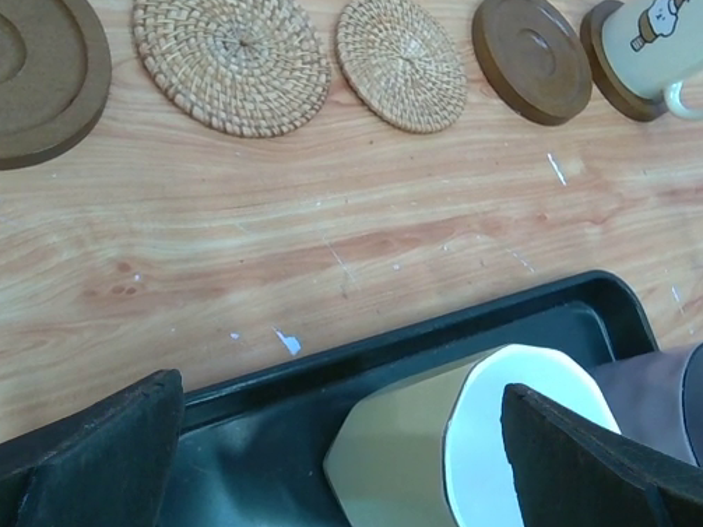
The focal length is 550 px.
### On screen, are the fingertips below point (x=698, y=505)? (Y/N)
N

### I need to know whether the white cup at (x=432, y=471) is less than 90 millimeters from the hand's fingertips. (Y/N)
Y

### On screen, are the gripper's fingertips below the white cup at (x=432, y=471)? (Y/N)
N

